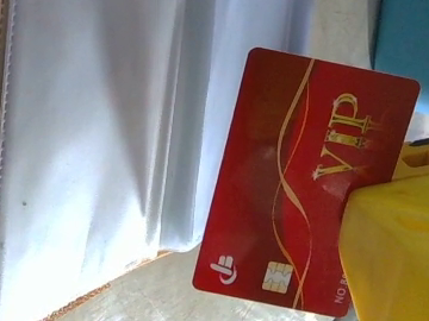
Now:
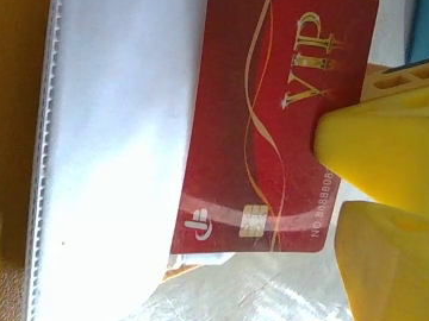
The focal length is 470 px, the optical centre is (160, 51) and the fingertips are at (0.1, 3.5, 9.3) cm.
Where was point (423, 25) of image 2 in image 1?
[386, 29]
